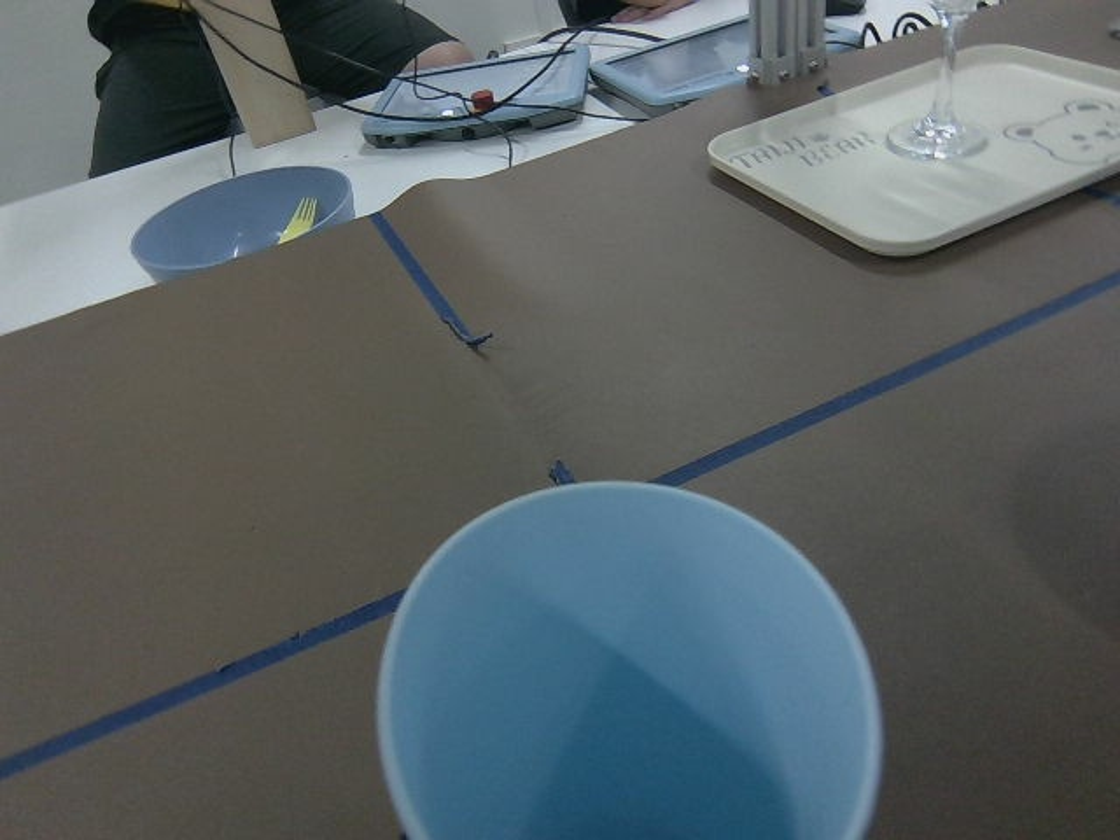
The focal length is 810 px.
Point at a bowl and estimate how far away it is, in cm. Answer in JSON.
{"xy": [235, 217], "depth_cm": 77.6}
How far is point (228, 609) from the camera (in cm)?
35.9
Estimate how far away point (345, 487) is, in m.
0.410
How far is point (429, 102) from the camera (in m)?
1.074
